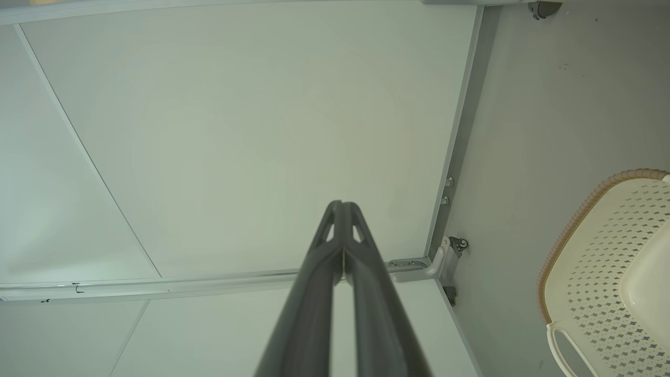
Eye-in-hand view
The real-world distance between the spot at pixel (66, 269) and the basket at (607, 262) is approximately 66.7 in.
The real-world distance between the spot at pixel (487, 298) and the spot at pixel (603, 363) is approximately 19.5 in.
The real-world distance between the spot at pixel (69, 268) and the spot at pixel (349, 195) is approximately 47.3 in.
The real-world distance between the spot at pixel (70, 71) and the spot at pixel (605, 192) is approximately 46.1 in.
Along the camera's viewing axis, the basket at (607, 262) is 15.4 in out.
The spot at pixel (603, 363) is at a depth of 13.7 in.
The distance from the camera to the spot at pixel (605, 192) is 12.5 in.
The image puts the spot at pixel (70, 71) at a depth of 25.9 in.
